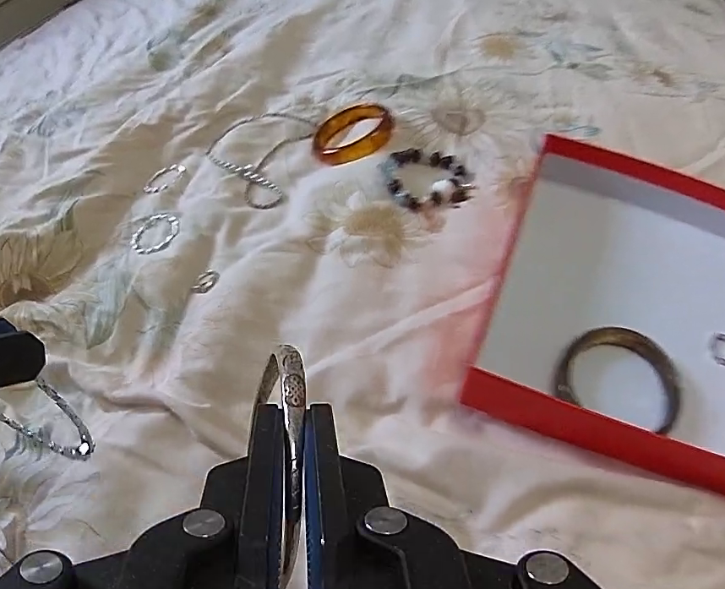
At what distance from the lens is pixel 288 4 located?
73.6 cm

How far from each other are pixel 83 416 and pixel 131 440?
0.044 meters

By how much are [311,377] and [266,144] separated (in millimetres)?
248

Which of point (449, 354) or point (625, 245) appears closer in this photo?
point (449, 354)

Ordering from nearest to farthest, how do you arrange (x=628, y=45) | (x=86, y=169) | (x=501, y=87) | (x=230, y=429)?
1. (x=230, y=429)
2. (x=86, y=169)
3. (x=501, y=87)
4. (x=628, y=45)

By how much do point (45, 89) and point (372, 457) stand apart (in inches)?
29.29

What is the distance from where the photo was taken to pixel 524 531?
214 mm

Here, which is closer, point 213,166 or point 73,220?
point 73,220

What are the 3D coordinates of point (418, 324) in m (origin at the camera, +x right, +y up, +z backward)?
(0.033, -0.018, -0.302)

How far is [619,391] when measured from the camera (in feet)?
0.856

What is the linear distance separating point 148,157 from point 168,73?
0.211 m

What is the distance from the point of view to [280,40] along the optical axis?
0.571m

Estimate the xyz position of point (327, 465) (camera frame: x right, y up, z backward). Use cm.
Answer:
(-0.6, -3.3, -9.6)

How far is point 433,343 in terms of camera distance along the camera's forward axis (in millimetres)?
293

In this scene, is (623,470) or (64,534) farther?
(623,470)

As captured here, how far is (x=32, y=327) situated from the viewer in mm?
305

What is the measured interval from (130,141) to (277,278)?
23.2 centimetres

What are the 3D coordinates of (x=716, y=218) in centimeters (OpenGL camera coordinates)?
(26.4, 5.3, -31.8)

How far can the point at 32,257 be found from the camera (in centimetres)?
34.5

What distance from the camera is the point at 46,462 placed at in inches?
9.27

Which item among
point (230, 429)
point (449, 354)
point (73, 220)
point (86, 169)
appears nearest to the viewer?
point (230, 429)

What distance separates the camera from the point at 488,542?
8.43 inches

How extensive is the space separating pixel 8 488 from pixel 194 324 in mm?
152
